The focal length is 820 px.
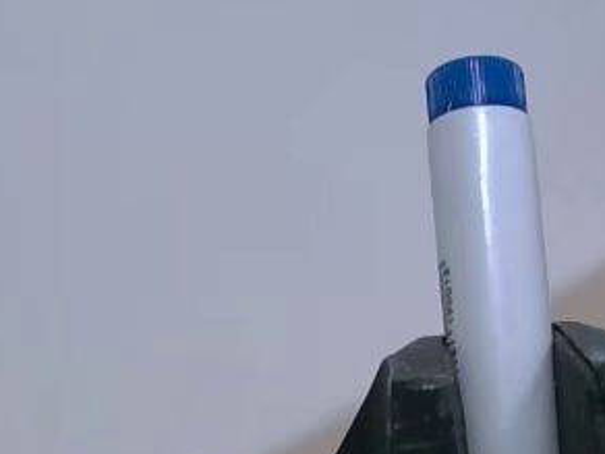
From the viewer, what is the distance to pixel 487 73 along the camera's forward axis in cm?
10.4

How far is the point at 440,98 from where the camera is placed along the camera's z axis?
10.6cm

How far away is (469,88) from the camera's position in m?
0.103

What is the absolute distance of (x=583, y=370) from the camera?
0.079 m

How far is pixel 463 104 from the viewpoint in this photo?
0.102 meters

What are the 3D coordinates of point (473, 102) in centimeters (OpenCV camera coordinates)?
(2.1, -1.6, 10.1)

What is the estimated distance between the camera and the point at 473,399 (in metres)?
0.088

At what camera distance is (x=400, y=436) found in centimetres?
7.0

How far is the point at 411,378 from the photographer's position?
0.080 metres

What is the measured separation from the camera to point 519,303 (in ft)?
0.299
